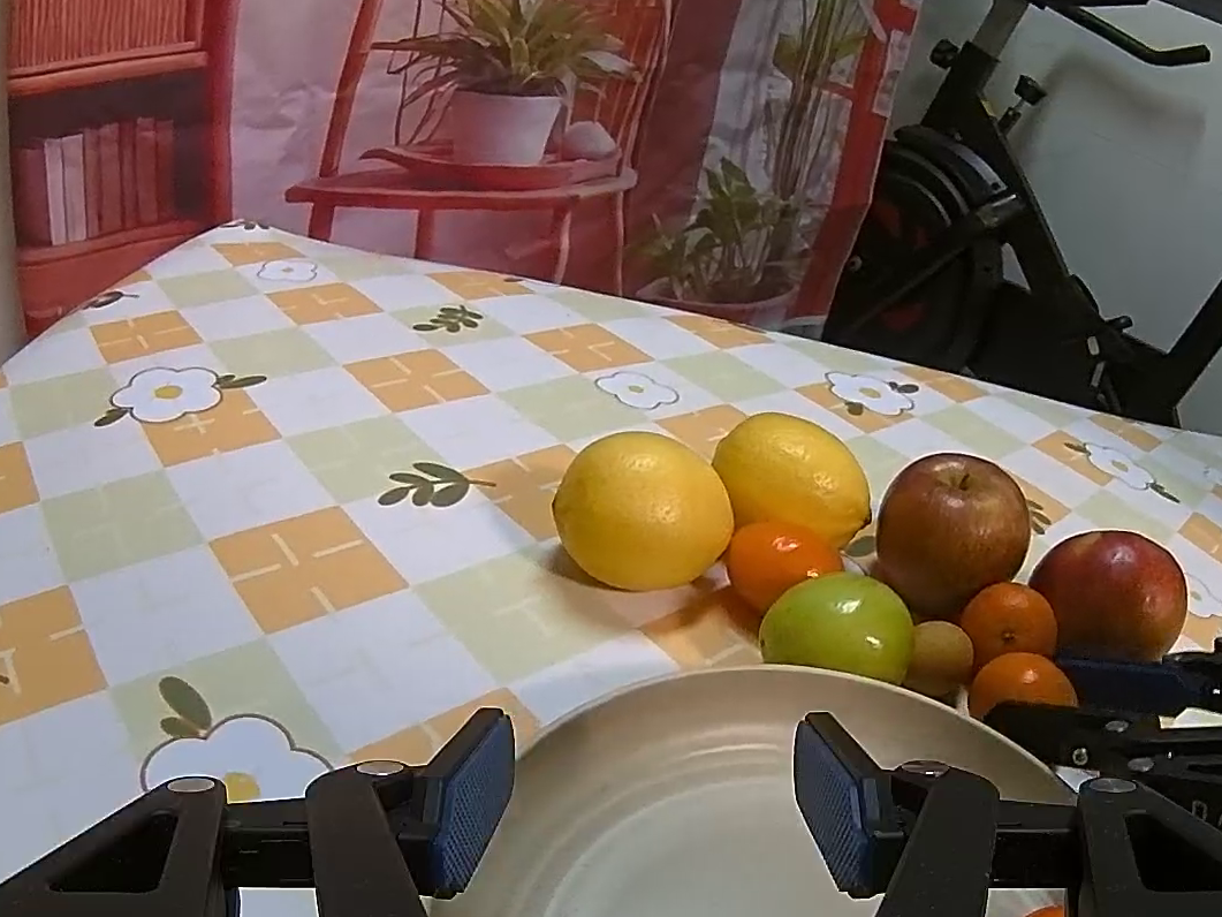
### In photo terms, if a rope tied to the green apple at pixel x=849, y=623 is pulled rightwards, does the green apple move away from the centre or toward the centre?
Away from the centre.

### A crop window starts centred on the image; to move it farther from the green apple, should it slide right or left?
Left.

